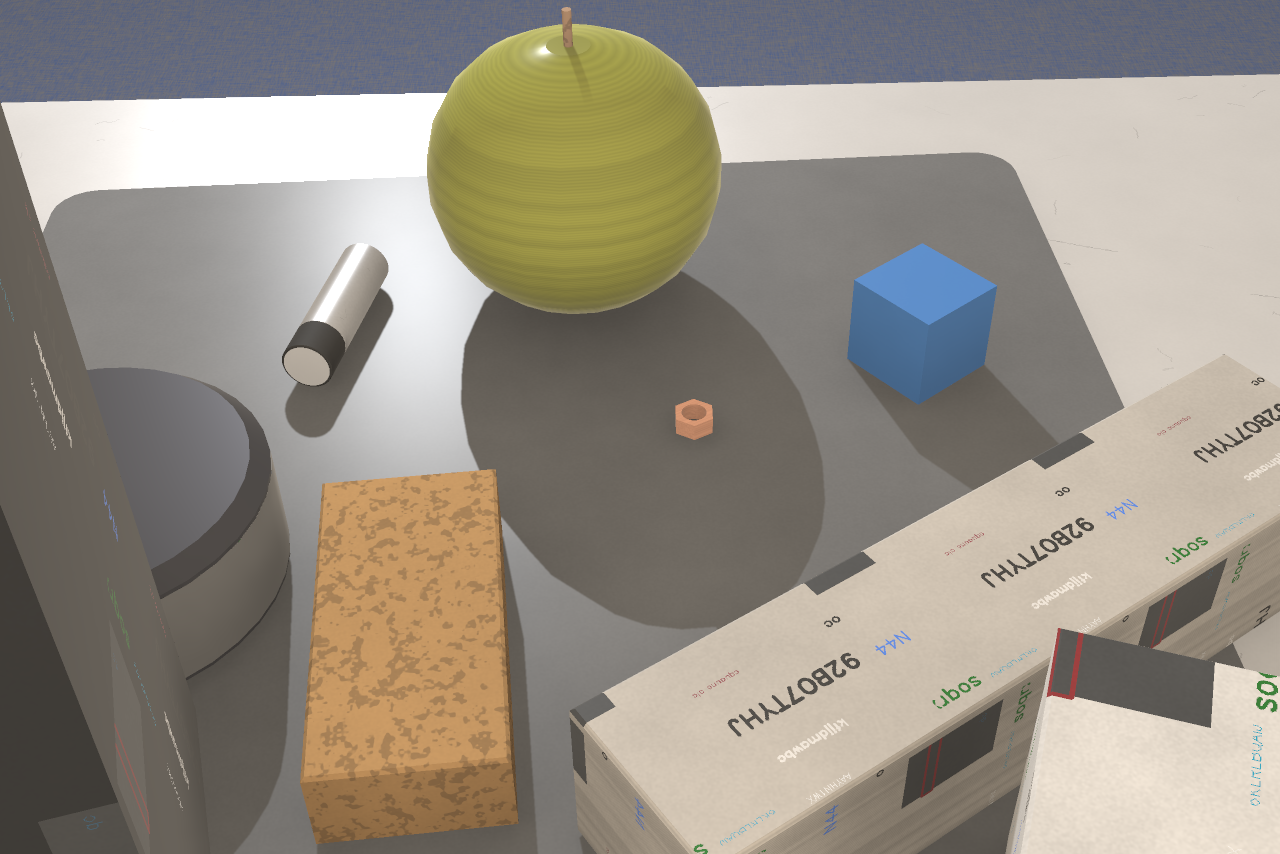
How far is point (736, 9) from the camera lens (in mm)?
2041

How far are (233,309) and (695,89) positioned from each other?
0.488ft

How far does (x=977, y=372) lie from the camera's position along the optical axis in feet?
1.379

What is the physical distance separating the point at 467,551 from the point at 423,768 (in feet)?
0.192

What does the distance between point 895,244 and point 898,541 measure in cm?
17.3

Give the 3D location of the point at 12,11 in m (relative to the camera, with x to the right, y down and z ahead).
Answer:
(-0.848, -0.561, 2.074)

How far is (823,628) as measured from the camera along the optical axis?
0.298m

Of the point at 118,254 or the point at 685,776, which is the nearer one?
the point at 685,776

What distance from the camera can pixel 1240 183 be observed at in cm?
49.3

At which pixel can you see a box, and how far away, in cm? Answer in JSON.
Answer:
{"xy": [409, 661], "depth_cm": 31.7}

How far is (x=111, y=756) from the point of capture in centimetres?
21.5

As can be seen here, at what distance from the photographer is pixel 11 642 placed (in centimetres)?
19.0

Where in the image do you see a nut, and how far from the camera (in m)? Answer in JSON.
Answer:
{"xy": [694, 412], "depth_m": 0.406}

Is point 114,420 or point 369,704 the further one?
point 114,420

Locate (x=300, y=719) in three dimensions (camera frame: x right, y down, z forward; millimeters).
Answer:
(-74, 63, 333)

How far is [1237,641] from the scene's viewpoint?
0.347 metres

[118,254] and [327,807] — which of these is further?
[118,254]

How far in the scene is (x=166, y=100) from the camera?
0.547 metres

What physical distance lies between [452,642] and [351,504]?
0.165 ft
